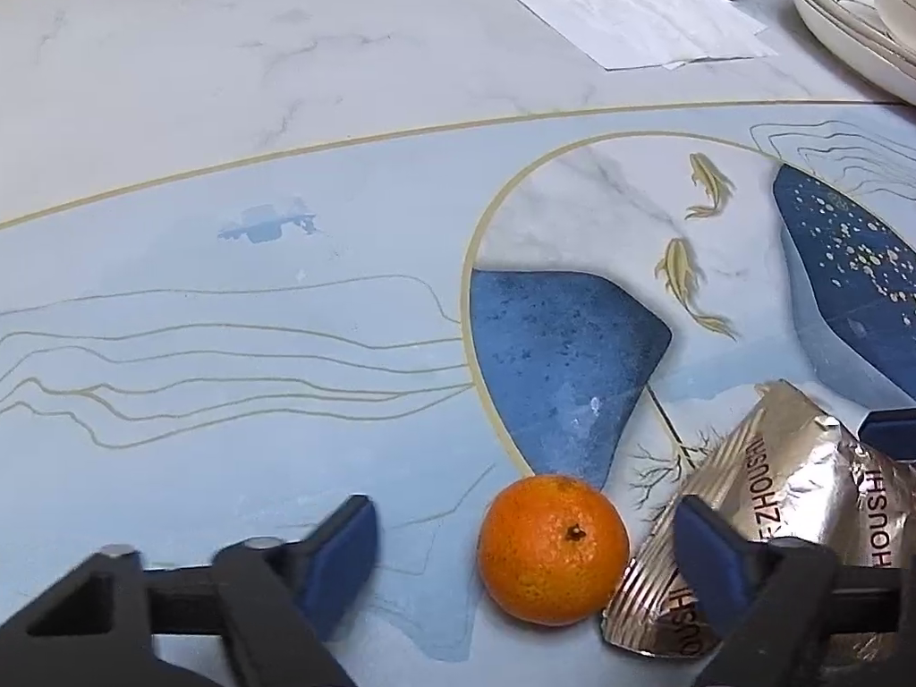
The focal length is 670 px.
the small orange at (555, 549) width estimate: 0.04 metres.
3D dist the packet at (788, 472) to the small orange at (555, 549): 0.07 metres.
